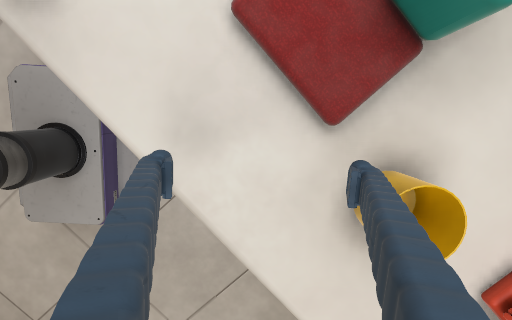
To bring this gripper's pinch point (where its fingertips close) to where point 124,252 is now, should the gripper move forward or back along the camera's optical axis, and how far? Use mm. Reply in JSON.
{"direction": "back", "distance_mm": 204}

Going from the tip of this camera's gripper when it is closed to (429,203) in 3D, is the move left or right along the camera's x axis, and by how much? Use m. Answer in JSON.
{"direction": "right", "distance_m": 0.219}

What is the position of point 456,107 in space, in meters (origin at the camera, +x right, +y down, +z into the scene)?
(0.267, -0.070, 0.357)

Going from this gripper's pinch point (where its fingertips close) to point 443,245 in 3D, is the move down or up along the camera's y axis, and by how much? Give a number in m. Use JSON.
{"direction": "down", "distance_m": 0.081}

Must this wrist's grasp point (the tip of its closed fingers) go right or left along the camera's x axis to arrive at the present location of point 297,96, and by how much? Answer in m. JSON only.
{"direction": "right", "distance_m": 0.050}

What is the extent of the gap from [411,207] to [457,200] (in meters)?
0.094

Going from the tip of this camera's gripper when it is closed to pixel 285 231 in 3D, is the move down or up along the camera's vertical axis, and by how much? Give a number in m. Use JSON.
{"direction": "down", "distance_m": 0.086}

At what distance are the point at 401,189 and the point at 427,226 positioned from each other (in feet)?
0.322

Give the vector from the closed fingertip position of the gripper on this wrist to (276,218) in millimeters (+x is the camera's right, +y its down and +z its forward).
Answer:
(24, 66, 81)

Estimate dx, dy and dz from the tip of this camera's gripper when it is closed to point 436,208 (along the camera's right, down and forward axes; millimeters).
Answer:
(220, 43, 32)

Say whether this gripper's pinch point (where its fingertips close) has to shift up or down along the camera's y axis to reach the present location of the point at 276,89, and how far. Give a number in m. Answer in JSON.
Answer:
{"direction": "up", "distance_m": 0.110}

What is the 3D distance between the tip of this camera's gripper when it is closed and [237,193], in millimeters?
86

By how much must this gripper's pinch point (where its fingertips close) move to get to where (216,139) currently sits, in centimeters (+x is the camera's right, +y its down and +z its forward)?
(-5.8, -4.5, 6.1)

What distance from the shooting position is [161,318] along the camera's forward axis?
4.397 ft

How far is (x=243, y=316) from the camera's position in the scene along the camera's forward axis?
1340 mm

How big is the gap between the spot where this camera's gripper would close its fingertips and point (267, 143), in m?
0.075

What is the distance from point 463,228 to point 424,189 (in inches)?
2.51

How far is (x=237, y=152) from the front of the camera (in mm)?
367

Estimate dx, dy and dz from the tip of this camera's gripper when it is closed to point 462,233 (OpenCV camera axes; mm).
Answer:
(222, 63, -9)

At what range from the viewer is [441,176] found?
1.225ft
